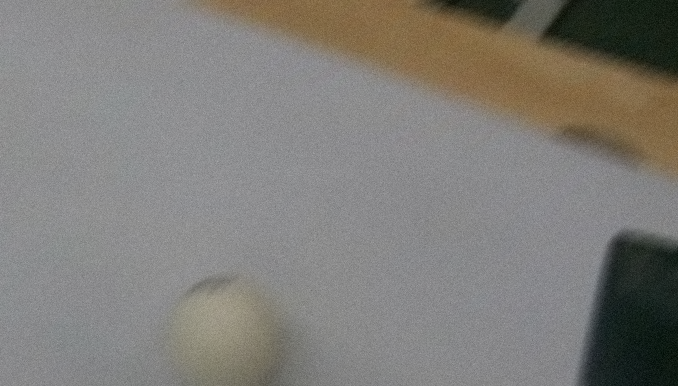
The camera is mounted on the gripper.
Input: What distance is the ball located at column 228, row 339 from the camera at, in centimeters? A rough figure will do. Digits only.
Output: 24
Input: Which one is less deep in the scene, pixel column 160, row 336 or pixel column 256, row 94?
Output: pixel column 160, row 336
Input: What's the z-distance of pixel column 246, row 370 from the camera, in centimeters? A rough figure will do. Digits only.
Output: 24
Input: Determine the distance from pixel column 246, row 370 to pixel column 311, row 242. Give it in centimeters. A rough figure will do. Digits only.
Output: 9
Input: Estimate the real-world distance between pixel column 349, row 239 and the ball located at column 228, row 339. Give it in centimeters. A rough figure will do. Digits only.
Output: 9
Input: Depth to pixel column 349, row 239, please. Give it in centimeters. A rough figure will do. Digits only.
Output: 32
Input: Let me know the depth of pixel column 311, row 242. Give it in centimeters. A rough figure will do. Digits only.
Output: 32
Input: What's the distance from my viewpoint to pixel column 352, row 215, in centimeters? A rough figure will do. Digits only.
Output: 33
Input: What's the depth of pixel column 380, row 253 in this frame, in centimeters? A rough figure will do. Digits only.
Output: 32
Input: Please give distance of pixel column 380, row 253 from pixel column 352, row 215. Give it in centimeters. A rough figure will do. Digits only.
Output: 2
